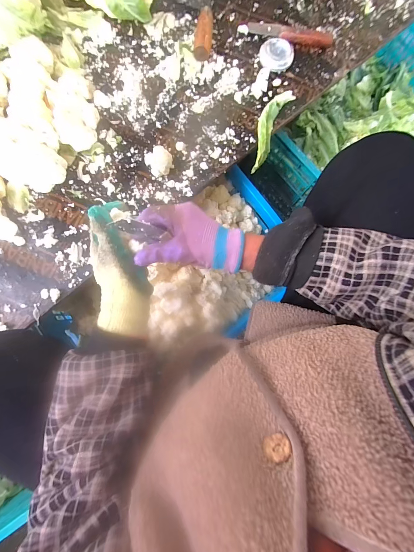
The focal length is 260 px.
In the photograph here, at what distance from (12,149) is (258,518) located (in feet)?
1.822

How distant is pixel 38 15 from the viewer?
450 millimetres

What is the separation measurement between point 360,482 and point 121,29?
0.748m

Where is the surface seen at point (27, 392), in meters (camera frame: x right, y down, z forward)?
(-0.228, 0.148, 0.335)

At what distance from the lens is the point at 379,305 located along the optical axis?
0.955ft

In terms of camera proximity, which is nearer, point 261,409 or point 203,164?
point 261,409

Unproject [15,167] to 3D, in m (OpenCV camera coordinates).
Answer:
(-0.318, -0.180, 0.439)

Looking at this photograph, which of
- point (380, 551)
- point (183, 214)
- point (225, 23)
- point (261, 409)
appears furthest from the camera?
point (225, 23)

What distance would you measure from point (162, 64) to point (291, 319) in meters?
0.533

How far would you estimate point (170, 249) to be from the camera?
1.060ft

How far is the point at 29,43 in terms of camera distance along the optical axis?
0.447m

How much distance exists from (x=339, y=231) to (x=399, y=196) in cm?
11.1

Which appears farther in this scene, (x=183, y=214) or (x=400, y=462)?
(x=183, y=214)

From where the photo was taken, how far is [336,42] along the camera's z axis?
549 mm

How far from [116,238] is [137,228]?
0.033m

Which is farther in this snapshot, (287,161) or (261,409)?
(287,161)

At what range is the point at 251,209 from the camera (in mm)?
615

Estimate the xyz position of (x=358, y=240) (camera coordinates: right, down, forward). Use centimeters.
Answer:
(17.9, -4.2, 31.3)

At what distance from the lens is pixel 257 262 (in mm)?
318

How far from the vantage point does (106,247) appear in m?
0.321

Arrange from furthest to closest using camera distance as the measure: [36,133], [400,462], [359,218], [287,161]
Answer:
[287,161], [36,133], [359,218], [400,462]

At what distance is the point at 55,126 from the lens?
43.7cm

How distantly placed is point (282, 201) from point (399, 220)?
0.492m
